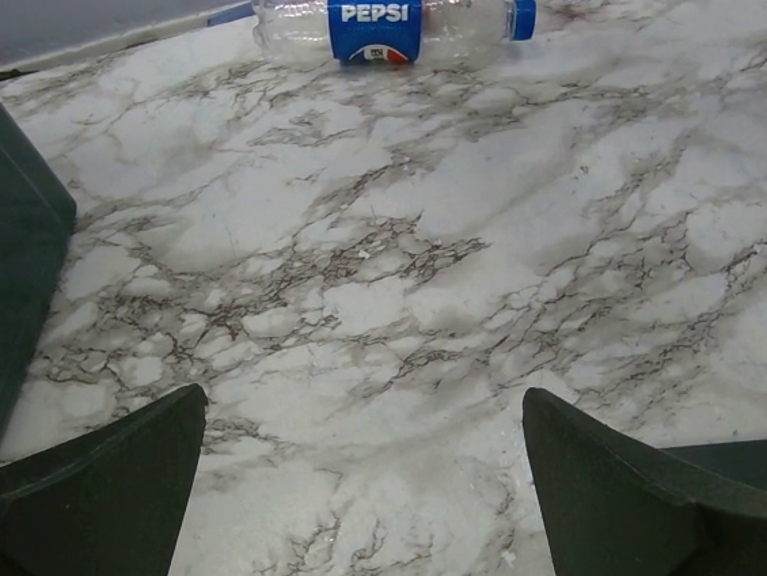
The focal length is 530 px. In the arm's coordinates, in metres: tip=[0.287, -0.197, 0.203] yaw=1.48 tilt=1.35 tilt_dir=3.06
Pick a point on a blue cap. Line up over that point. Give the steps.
Blue cap: at (526, 26)
Going straight down, the gripper lands at: (391, 508)
Offset right in the picture ≈ 0.120 m
Offset up in the picture ≈ 0.394 m
Picture right, in the arm's axes = (cos(yaw), sin(yaw)) = (cos(1.48), sin(1.48)) = (0.091, 0.996)
Picture up, in the arm's axes = (-sin(yaw), cos(yaw)) = (-0.996, 0.091)
Move = offset right × picture right + offset up × picture up = 0.120 × (0.091, 0.996) + 0.394 × (-0.996, 0.091) = (-0.382, 0.155) m
Goal = tip + move = (0.287, -0.197) + (-0.382, 0.155) = (-0.095, -0.042) m
Distance to move = √((-0.382)² + 0.155²) = 0.412 m
Lined up before moving (within 0.02 m)? 0.412 ≥ 0.02, so no
